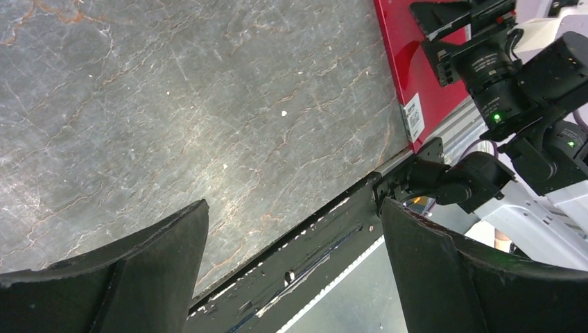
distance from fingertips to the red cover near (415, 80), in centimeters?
43.8
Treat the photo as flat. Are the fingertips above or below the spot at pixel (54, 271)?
above
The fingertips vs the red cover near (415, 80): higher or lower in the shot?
lower
